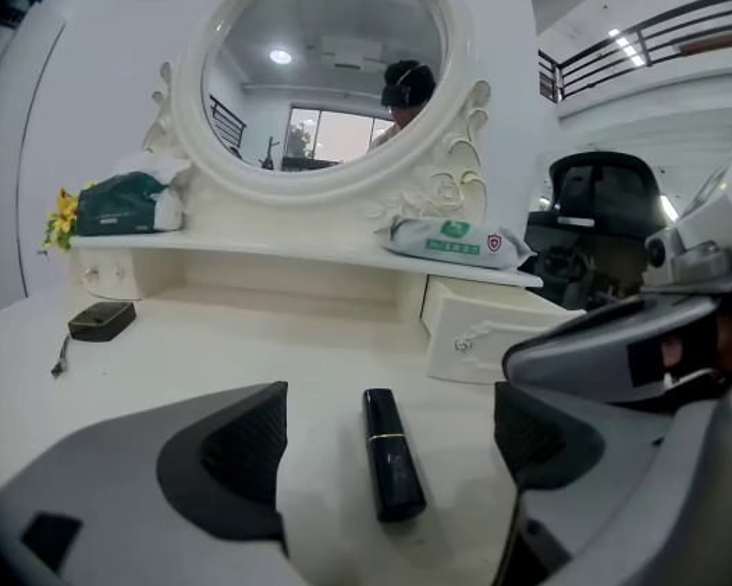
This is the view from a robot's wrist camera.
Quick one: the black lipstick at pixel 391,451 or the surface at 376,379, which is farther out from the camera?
the surface at 376,379

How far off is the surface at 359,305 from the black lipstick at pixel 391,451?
23.6 centimetres

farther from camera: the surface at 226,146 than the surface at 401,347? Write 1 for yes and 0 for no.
1

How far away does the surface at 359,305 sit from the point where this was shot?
31.8 centimetres

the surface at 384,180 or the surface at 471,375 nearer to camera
the surface at 471,375

